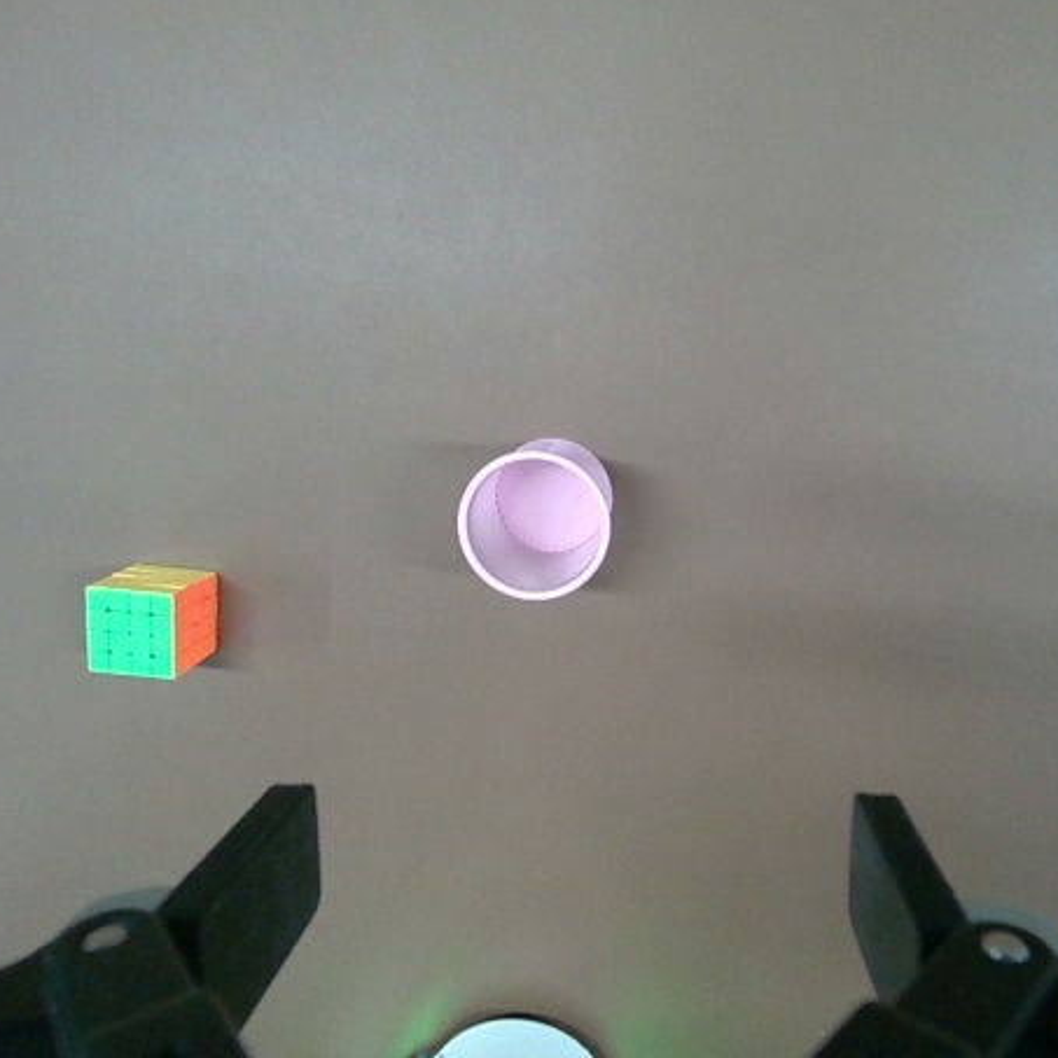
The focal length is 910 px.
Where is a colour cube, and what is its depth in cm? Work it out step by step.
Position in the image: (150, 615)
Edges: (149, 675), (154, 566)
Apparent size = √((154 - 149)² + (675 - 566)²) = 109 px
True size ≈ 7.6 cm
Distance from the camera = focal length × true size / apparent size = 910 × 7.6 / 109 = 63.4 cm
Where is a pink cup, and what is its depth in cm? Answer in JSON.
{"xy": [533, 510], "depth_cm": 61.9}
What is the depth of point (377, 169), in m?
0.589
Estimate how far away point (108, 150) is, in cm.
59.1
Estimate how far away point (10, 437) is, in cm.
62.8
